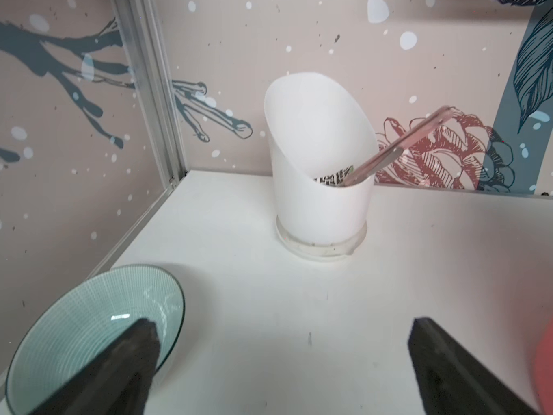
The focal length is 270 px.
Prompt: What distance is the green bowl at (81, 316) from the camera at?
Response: It's roughly 230 millimetres from the lens.

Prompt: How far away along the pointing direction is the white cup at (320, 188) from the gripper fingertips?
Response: Estimated 165 millimetres.

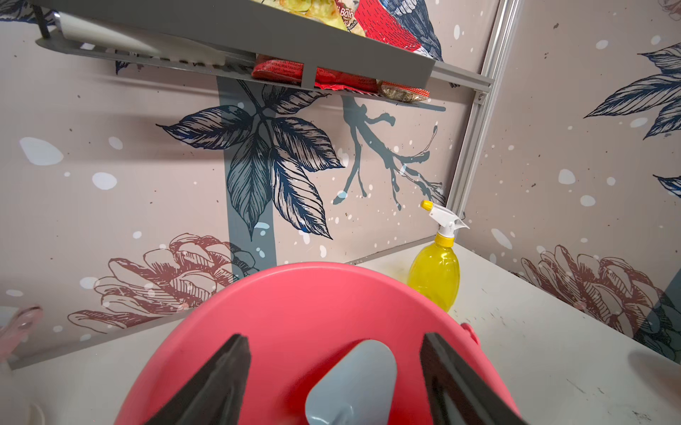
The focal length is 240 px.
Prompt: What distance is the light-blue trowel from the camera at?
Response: It's roughly 226 millimetres from the lens.

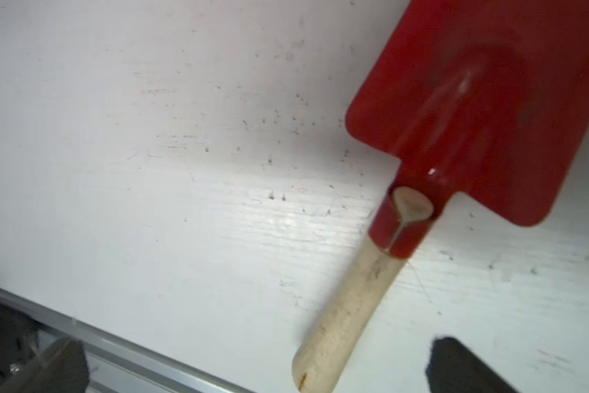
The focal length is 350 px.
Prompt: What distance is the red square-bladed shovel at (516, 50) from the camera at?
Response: It's roughly 108 millimetres from the lens.

